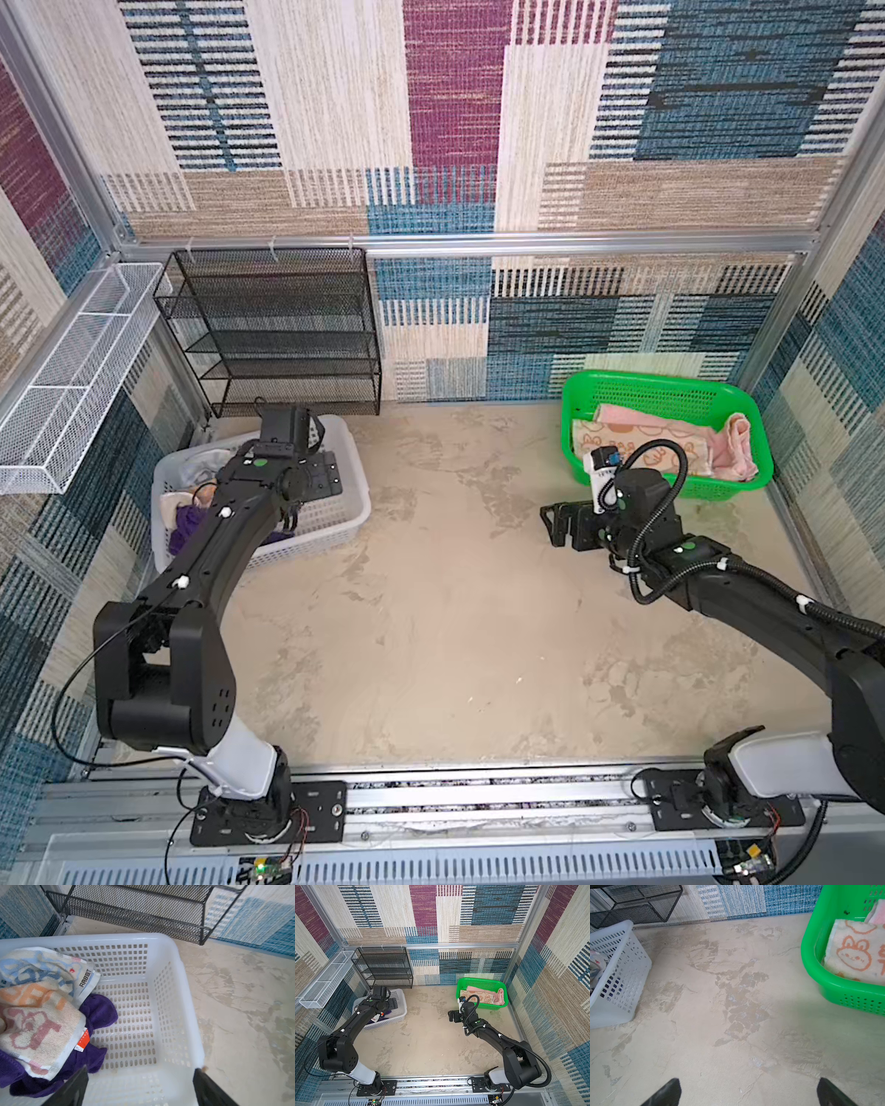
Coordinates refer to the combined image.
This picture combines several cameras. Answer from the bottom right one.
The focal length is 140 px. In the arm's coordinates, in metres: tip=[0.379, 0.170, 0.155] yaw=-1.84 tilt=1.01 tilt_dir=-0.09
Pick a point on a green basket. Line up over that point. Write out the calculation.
Green basket: pixel (811, 956)
Going straight down, the gripper lands at: (773, 1090)
Offset right in the picture: about 0.073 m
Offset up in the picture: about 0.136 m
Picture right, in the arm's axes = (cos(yaw), sin(yaw)) = (cos(-1.84), sin(-1.84)) = (-0.266, -0.964)
Picture up, in the arm's axes = (-sin(yaw), cos(yaw)) = (0.964, -0.266)
Move = offset right * picture right + offset up * picture up = 0.073 * (-0.266, -0.964) + 0.136 * (0.964, -0.266) = (0.112, -0.107) m
Goal = tip + move = (0.379, 0.170) + (0.112, -0.107) = (0.491, 0.063) m
Distance to move = sqrt(0.112^2 + (-0.107)^2) = 0.155 m
Already lined up (within 0.02 m)? 0.155 >= 0.02, so no
